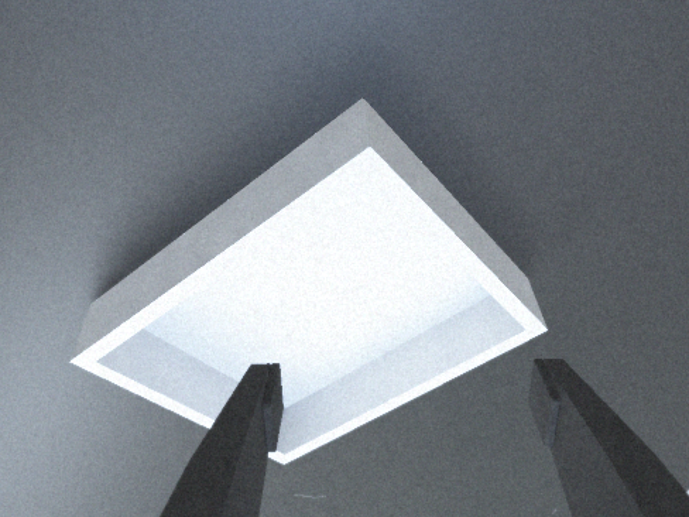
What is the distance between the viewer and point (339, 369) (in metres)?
0.232

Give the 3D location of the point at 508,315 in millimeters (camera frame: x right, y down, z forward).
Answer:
(55, 19, 196)

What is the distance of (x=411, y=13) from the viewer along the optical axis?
0.140 m

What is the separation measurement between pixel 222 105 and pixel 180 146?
0.059 ft

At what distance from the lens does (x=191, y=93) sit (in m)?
0.153

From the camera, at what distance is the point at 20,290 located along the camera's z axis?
198 millimetres

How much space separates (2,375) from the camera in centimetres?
22.8

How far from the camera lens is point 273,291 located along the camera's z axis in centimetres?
20.0

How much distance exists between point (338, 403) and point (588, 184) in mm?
121

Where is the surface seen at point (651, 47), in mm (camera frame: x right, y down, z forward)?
(80, -55, 148)

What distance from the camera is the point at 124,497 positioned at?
29.9 cm

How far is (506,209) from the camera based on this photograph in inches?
7.25

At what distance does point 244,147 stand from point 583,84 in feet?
0.308
